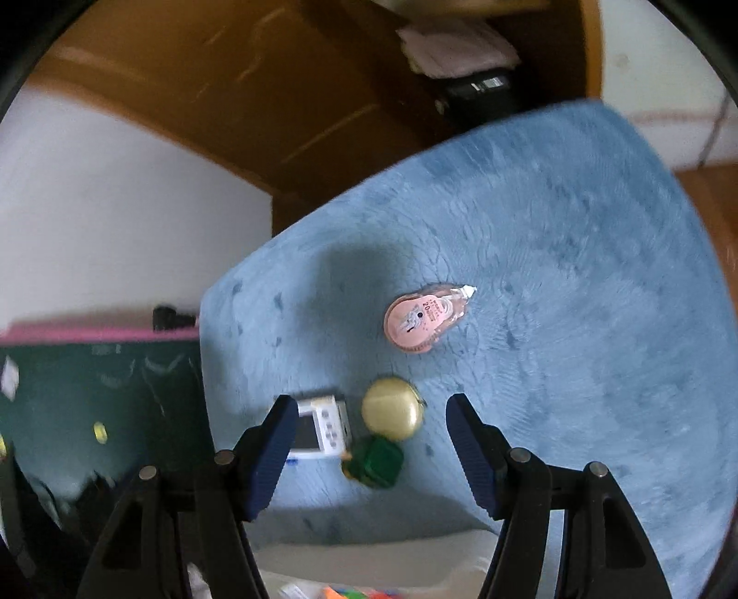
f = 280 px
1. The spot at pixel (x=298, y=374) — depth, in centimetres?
29.5
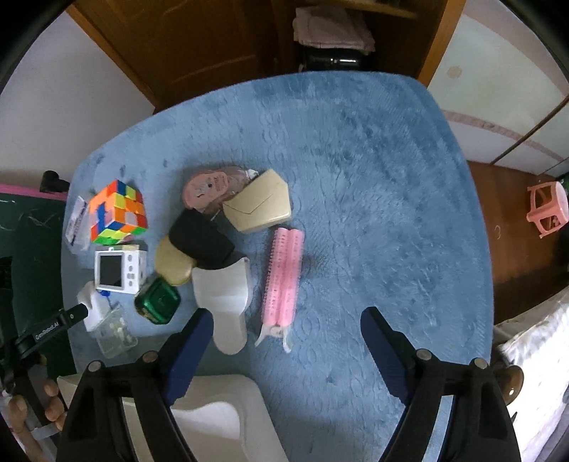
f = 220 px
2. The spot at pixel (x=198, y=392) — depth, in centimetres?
14.1
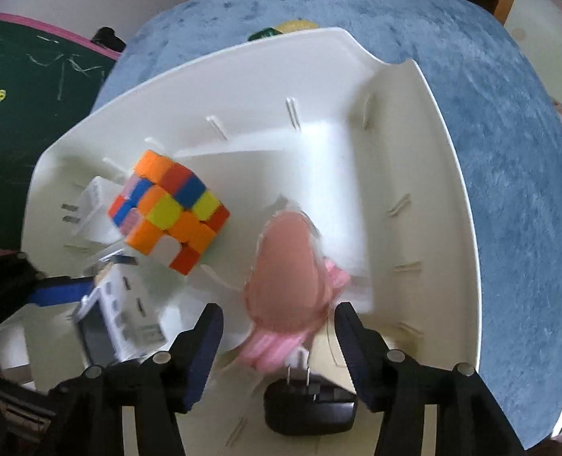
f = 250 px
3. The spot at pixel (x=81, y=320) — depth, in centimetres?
11.5
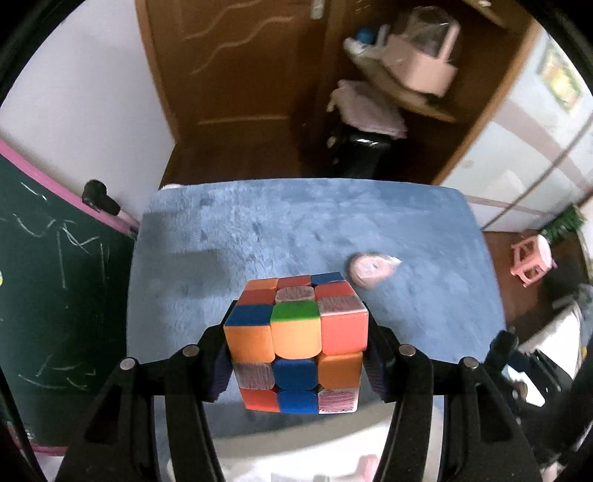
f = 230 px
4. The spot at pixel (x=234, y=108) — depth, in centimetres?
104.7
